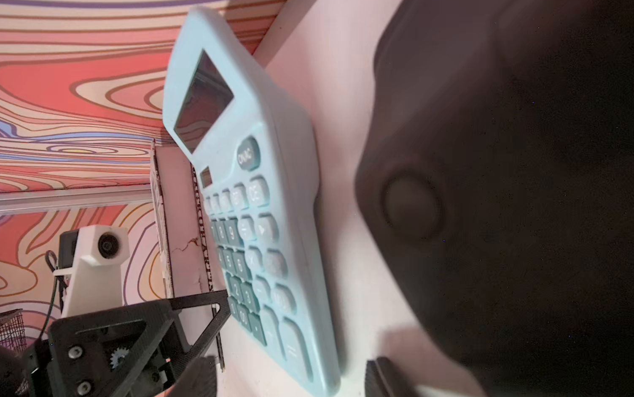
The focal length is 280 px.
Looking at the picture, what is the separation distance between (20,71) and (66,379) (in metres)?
0.200

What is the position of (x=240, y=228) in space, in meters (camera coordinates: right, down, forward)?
(-0.038, 0.014, 0.134)

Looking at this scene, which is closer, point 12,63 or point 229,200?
point 229,200

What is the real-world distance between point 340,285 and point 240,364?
190 mm

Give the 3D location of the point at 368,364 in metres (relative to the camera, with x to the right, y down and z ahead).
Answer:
(0.016, 0.050, 0.091)

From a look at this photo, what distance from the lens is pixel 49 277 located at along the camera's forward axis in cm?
53.3

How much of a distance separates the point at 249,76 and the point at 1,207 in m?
0.697

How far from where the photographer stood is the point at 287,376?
0.548ft

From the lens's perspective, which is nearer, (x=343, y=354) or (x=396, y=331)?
(x=396, y=331)

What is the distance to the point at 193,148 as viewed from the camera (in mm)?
163

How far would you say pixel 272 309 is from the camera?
0.126 meters

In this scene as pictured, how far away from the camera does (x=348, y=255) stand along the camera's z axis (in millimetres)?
111

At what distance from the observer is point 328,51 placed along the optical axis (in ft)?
0.369

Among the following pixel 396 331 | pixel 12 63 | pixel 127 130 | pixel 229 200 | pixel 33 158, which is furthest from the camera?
pixel 33 158

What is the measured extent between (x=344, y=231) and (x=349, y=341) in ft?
0.139

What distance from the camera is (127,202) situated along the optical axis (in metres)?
0.619

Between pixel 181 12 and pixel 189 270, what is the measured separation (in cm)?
23.8

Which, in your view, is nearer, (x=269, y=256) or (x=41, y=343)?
(x=269, y=256)

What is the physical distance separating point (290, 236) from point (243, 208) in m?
0.036

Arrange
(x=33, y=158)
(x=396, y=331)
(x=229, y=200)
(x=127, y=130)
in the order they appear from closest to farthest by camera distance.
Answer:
1. (x=396, y=331)
2. (x=229, y=200)
3. (x=127, y=130)
4. (x=33, y=158)

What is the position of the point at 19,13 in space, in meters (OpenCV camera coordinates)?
(-0.161, -0.094, 0.146)

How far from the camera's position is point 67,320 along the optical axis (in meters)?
0.170

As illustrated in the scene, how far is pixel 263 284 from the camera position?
0.125m
